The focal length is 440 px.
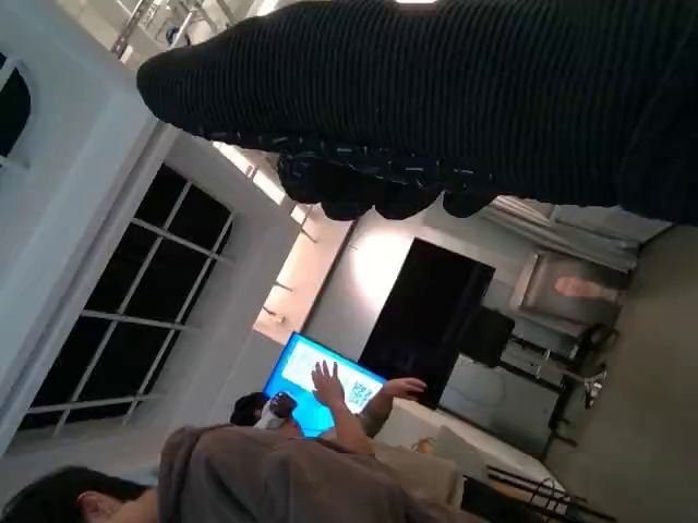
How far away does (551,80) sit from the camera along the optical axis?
0.060m

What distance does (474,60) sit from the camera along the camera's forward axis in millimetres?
64

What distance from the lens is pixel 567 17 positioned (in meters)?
0.059

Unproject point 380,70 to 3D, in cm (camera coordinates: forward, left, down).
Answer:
(6.9, -0.5, -3.0)

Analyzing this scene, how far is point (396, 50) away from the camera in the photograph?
0.222ft

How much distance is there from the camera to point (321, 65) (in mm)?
72

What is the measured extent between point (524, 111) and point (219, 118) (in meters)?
0.054

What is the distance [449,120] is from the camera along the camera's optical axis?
0.066 meters

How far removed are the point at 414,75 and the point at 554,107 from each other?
0.021 metres

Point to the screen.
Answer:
(307, 369)

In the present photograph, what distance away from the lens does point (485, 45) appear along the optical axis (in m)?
0.063

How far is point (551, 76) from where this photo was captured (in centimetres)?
6.0

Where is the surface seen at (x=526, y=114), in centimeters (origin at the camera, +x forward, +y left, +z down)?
(6.3, -2.6, -2.1)
